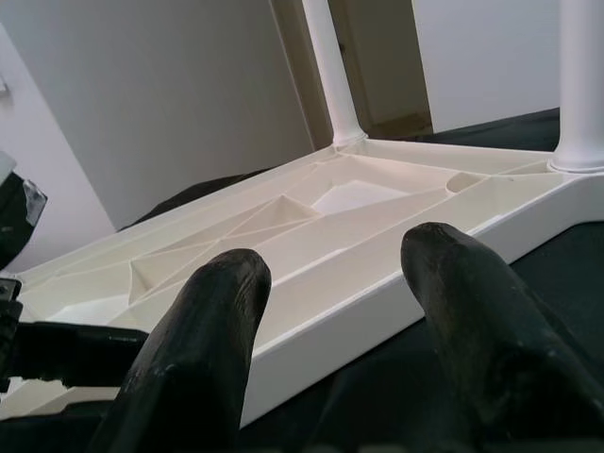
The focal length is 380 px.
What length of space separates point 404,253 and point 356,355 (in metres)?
0.10

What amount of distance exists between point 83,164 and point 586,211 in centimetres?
108.0

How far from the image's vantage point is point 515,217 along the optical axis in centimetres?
20.6

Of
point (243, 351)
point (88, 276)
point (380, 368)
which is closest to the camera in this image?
point (243, 351)

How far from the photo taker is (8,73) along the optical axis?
2.984 ft

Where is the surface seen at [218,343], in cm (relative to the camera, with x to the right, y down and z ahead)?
(-1.4, 2.0, 6.4)

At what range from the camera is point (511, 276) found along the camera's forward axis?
0.07 m

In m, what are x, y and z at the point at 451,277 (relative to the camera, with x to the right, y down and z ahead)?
(0.028, 0.011, 0.073)

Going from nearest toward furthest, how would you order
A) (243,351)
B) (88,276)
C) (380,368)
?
(243,351) → (380,368) → (88,276)

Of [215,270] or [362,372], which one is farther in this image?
[362,372]

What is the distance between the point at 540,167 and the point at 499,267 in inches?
8.54

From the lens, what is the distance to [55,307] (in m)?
0.36

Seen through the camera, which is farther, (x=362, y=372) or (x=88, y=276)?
(x=88, y=276)

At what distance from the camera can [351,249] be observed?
206mm

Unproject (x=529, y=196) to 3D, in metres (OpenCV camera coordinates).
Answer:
(0.142, -0.015, 0.238)

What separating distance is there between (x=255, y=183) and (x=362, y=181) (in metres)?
0.13

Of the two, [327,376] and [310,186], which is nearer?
[327,376]

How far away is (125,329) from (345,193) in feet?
1.00

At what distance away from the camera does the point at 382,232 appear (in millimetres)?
210

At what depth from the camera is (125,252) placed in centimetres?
41.0

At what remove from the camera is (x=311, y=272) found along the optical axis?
0.20 meters

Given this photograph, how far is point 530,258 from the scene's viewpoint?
21.5 cm

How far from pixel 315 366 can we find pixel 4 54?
109.9 centimetres
